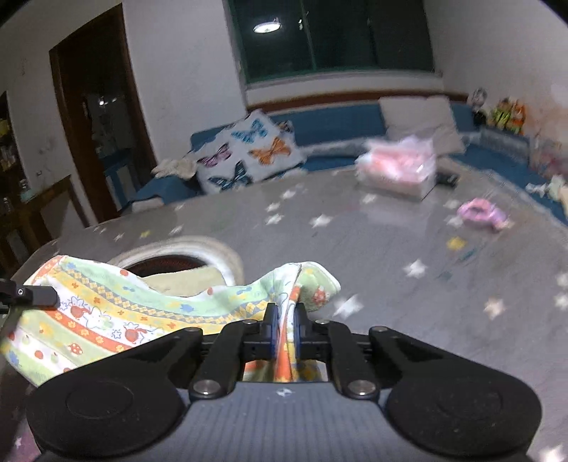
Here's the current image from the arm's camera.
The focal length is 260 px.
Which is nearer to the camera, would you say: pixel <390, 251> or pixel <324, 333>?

Pixel <324, 333>.

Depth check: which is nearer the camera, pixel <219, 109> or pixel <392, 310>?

Pixel <392, 310>.

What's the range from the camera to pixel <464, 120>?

5.2 feet.

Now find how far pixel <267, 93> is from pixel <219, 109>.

1.8 feet.

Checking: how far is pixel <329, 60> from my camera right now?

6.9 feet.

